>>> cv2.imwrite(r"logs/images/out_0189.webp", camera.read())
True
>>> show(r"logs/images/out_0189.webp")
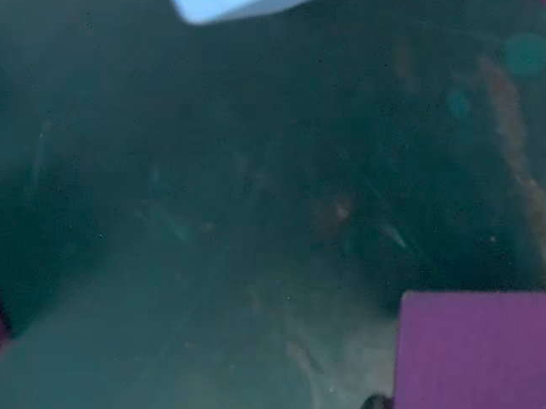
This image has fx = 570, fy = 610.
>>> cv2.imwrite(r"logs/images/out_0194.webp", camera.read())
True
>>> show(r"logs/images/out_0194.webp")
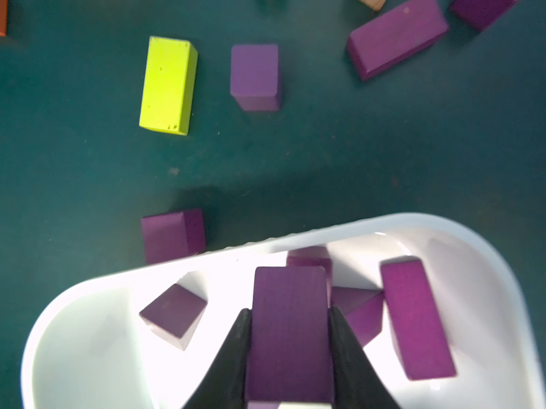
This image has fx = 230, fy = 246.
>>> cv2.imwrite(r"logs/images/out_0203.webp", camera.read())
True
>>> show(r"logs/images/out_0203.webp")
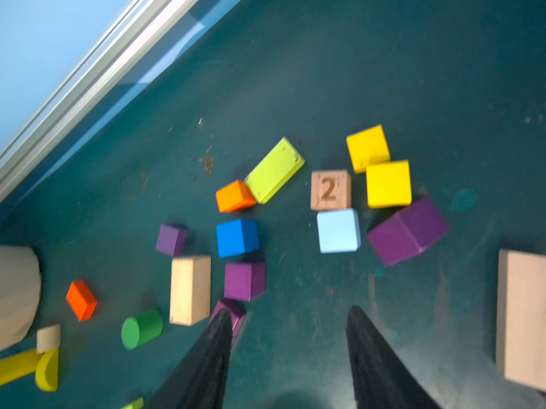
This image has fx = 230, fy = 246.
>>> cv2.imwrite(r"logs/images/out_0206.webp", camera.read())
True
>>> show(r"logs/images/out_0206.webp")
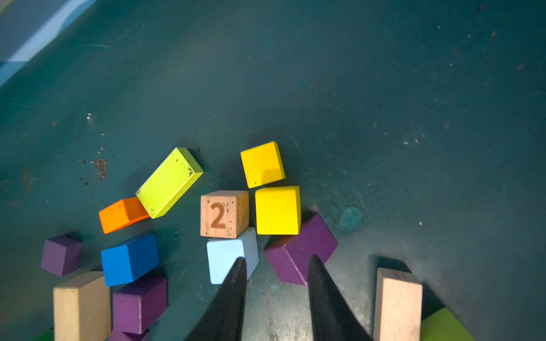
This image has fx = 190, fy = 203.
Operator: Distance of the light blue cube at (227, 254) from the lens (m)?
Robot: The light blue cube at (227, 254) is at a depth of 0.141 meters.
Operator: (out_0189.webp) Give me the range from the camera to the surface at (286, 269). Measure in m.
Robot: The depth of the surface at (286, 269) is 0.116 meters.
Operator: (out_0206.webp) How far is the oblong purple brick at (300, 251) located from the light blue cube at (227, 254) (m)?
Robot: The vector from the oblong purple brick at (300, 251) to the light blue cube at (227, 254) has a length of 0.053 meters.
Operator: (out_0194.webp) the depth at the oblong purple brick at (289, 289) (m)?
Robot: The oblong purple brick at (289, 289) is at a depth of 0.085 meters.
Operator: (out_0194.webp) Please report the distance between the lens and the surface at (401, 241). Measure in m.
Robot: The camera sees the surface at (401, 241) at a depth of 0.163 meters.
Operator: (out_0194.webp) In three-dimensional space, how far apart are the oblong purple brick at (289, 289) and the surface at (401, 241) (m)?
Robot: The direct distance between the oblong purple brick at (289, 289) and the surface at (401, 241) works out to 0.117 meters.
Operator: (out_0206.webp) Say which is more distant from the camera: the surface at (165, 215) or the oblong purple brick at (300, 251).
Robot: Ranking the surface at (165, 215) and the oblong purple brick at (300, 251) by depth, the farther comes out as the surface at (165, 215).
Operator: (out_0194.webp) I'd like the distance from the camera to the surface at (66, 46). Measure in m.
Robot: Along the camera's viewing axis, the surface at (66, 46) is 0.186 meters out.
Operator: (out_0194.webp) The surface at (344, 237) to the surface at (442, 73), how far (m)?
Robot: As the crow flies, the surface at (344, 237) to the surface at (442, 73) is 0.146 meters.
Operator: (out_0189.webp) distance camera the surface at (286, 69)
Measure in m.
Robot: The camera is separated from the surface at (286, 69) by 0.105 meters.
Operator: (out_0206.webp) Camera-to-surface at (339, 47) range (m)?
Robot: The distance between the lens and the surface at (339, 47) is 0.160 meters.
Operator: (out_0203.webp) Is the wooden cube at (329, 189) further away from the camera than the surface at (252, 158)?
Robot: no
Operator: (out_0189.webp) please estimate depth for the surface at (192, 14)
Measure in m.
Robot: The distance from the camera to the surface at (192, 14) is 0.076 meters.
